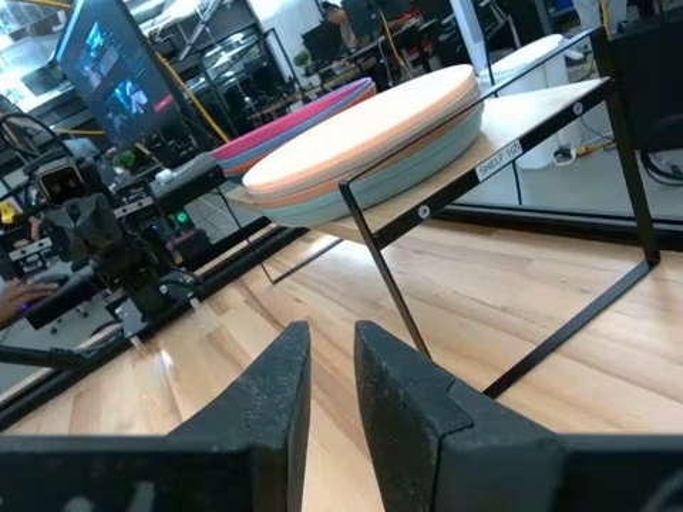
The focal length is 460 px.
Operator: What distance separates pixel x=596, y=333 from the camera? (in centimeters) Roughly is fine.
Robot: 33 centimeters.
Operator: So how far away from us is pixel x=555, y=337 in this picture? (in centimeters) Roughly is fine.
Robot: 34 centimeters.
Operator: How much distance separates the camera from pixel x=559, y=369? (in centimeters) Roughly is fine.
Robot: 31 centimeters.
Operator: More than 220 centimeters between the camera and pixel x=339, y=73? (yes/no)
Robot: Yes.
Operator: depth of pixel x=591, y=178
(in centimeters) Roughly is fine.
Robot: 222 centimeters.
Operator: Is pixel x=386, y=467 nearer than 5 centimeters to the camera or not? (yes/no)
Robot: No.
